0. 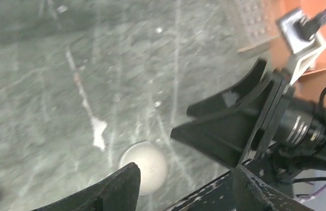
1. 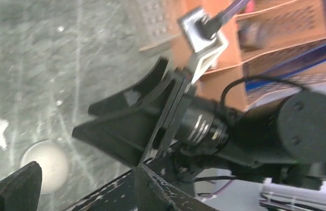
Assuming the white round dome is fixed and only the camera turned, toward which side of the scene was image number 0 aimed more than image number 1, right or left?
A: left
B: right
A: left
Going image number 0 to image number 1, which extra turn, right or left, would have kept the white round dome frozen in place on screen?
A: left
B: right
A: left
